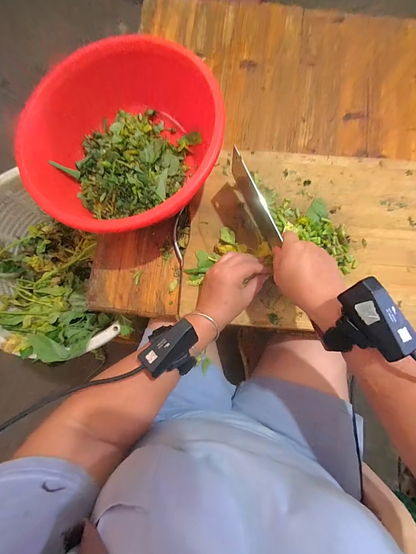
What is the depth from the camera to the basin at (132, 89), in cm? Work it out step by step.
Edges: (15, 133), (224, 133)
True size parallel to the image plane ≈ 32.4 cm
Size in pixels = 224 - 15 = 209 px
Focal length ≈ 250 px
Distance = focal length * true size / size in pixels = 250 * 32.4 / 209 = 38.8 cm
